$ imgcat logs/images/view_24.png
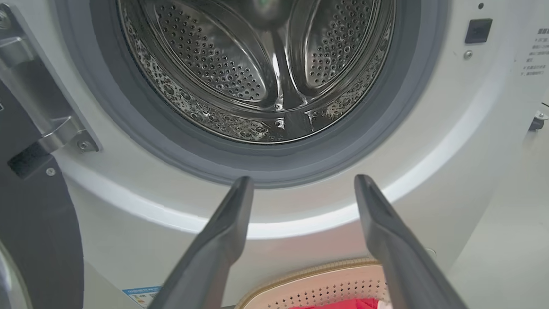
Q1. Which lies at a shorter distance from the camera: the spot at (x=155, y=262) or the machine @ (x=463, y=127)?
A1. the machine @ (x=463, y=127)

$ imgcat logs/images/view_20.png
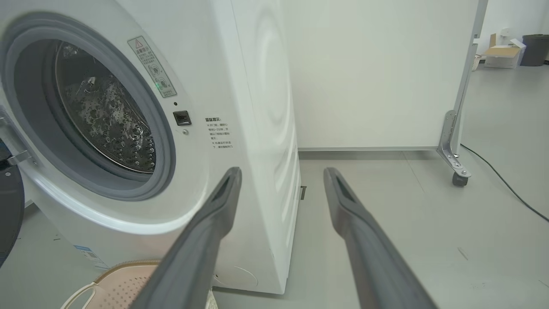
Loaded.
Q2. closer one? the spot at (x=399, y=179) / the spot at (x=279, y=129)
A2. the spot at (x=279, y=129)

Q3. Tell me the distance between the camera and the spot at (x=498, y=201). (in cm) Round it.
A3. about 59 cm

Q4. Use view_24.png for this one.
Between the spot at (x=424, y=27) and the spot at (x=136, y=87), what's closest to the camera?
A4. the spot at (x=424, y=27)

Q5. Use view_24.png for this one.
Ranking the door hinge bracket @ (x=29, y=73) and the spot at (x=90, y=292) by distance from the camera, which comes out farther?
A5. the spot at (x=90, y=292)

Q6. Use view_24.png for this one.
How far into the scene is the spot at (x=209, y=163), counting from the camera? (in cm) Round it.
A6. about 26 cm

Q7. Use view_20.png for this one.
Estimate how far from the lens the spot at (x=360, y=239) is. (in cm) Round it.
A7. about 7 cm

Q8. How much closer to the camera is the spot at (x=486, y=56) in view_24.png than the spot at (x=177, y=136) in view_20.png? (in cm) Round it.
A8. 10 cm

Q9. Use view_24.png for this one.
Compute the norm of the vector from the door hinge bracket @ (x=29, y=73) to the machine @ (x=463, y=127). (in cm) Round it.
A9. about 36 cm

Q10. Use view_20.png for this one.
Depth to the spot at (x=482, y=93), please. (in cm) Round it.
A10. about 137 cm

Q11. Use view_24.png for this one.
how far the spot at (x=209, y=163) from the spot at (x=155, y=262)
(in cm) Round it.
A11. about 16 cm

